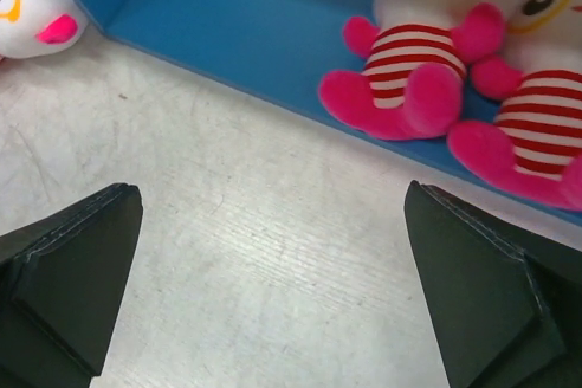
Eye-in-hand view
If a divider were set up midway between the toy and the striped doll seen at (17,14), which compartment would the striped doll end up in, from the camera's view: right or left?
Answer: left
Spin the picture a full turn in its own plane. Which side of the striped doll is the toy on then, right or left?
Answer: right
